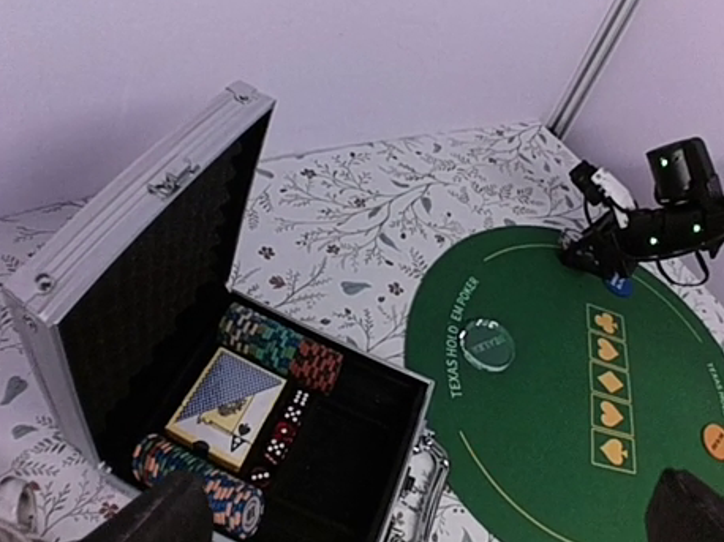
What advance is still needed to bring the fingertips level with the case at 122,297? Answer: Around 16.9 centimetres forward.
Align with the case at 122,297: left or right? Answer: I'm going with left.
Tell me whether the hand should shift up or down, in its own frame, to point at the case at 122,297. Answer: Go down.
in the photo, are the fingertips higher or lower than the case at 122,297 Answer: In the photo, the fingertips appear lower than the case at 122,297.
